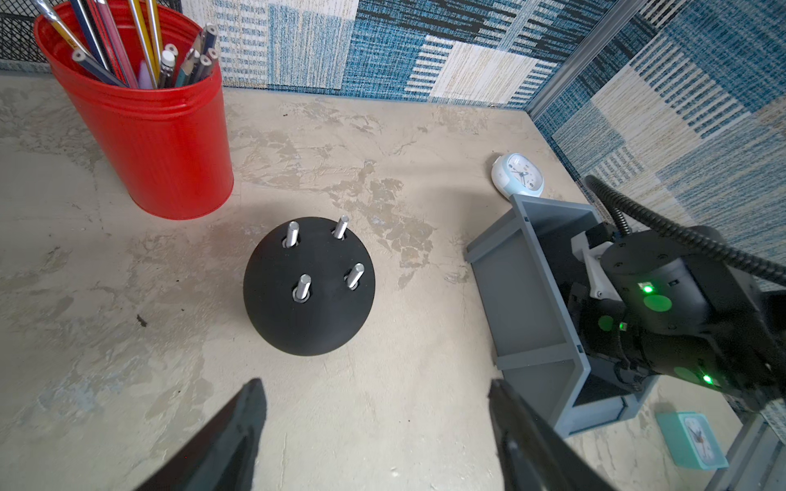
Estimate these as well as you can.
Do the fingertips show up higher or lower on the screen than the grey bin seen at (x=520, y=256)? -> In the 2D image, the fingertips appear lower than the grey bin seen at (x=520, y=256).
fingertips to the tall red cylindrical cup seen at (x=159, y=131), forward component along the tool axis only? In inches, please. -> It's 6.5 inches.
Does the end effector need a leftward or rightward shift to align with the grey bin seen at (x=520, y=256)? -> Looks like right.
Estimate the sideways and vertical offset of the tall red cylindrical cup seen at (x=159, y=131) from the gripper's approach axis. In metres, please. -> Aligning the claw with the tall red cylindrical cup seen at (x=159, y=131) in the gripper frame takes 0.171 metres left and 0.061 metres up.
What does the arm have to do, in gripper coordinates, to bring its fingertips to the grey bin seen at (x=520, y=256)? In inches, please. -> Measured from the fingertips in the end effector's frame, the grey bin seen at (x=520, y=256) lies 6.7 inches right, 3.2 inches down and 8.9 inches forward.
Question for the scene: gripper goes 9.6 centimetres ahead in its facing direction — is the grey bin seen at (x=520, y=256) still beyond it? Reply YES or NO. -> YES
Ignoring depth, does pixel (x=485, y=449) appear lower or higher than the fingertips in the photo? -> Pixel (x=485, y=449) is lower in the photo.
